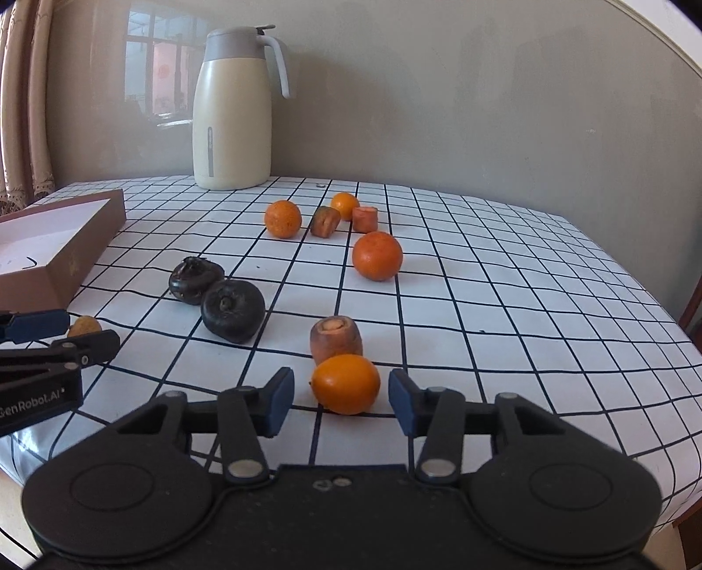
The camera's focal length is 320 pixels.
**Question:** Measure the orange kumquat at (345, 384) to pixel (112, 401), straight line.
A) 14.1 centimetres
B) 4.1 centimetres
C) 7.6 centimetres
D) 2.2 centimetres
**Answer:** A

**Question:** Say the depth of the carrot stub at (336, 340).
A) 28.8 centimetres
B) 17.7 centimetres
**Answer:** B

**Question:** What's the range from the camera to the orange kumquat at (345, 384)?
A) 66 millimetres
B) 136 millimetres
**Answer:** B

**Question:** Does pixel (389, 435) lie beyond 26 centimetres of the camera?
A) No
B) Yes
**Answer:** A

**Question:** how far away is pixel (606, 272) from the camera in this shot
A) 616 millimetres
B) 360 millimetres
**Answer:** B

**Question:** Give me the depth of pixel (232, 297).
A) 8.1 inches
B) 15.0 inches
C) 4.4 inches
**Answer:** A

